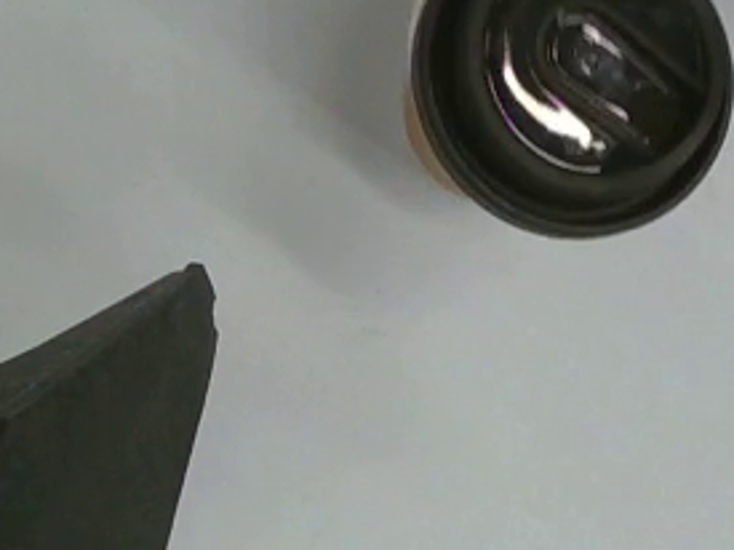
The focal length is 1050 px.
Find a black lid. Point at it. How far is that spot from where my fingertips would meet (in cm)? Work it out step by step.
Where the fingertips would meet: at (511, 298), depth ≈ 14.9 cm
Black lid: at (572, 46), depth ≈ 27.2 cm
Forward = object depth - fingertip depth = 27.2 - 14.9 = 12.3 cm
Right of the fingertips ≈ 1.4 cm
Down from the fingertips ≈ -5.1 cm
Distance = sqrt(forward^2 + right^2 + down^2) = sqrt(12.3^2 + 1.4^2 + (-5.1)^2) = 13.4 cm
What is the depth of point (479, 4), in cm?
26.5
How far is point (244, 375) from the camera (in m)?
0.340
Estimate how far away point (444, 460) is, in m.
0.354
